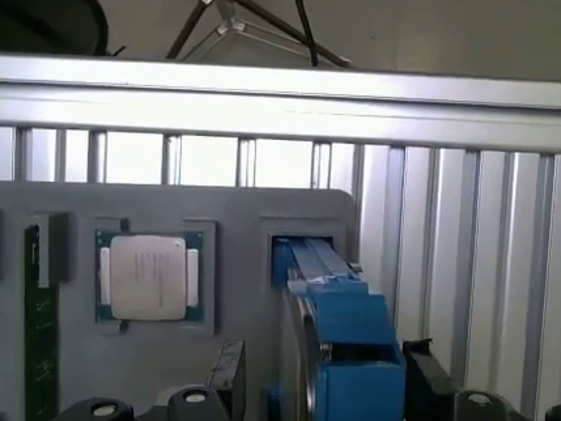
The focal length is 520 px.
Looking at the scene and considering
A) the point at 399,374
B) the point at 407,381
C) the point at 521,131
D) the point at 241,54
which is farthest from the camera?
the point at 241,54

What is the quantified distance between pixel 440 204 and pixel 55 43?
967 millimetres

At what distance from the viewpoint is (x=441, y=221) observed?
27.5 centimetres

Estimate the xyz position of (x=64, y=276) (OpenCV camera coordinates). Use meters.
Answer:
(-0.108, 0.033, 0.259)

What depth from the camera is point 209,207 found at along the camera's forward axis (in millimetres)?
262

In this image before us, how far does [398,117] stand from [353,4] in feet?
2.879

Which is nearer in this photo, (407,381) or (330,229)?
(407,381)

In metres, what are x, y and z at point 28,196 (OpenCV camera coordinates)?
(-0.127, -0.007, 0.259)

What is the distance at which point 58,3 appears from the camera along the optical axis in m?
1.014

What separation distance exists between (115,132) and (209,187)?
2.33 inches

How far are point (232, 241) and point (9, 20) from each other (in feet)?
3.249

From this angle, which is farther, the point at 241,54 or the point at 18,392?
the point at 241,54

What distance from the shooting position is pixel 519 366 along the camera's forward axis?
0.913ft

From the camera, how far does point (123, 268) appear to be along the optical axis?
254mm

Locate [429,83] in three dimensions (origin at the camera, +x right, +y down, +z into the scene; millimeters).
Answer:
(78, -67, 269)

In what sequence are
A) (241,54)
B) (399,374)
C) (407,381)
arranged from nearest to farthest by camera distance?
(399,374) < (407,381) < (241,54)

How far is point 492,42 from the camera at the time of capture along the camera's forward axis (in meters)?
1.066

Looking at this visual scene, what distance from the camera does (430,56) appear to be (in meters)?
1.066

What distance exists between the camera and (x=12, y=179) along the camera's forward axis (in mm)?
267

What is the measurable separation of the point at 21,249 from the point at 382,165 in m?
0.182

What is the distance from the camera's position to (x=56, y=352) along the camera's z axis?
0.265 m

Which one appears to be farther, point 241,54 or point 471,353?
point 241,54

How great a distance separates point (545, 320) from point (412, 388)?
181 mm
